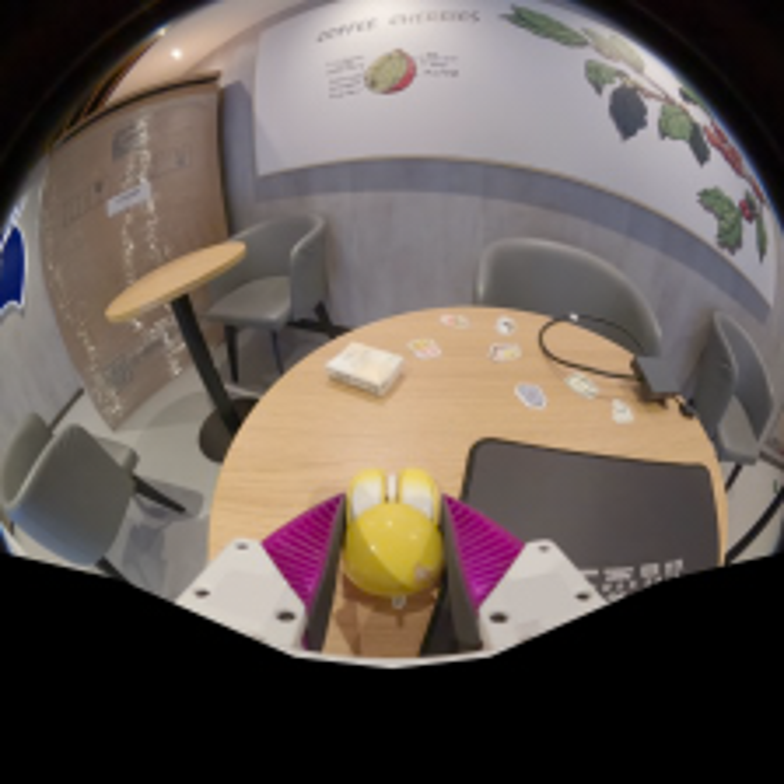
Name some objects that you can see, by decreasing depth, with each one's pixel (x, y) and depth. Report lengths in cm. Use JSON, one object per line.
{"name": "gray chair", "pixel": [281, 278], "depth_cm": 150.3}
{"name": "gray chair", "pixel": [533, 274], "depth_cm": 90.1}
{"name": "small round wooden table", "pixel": [169, 285], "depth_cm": 63.8}
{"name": "small sticker", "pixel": [505, 323], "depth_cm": 39.5}
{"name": "small sticker", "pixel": [425, 348], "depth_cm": 35.3}
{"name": "small sticker", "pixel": [502, 351], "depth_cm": 34.5}
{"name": "small sticker", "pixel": [582, 383], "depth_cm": 30.0}
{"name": "small sticker", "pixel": [533, 397], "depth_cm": 28.6}
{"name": "small sticker", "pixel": [621, 411], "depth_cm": 26.5}
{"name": "small round wooden table", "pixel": [306, 439], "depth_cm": 25.5}

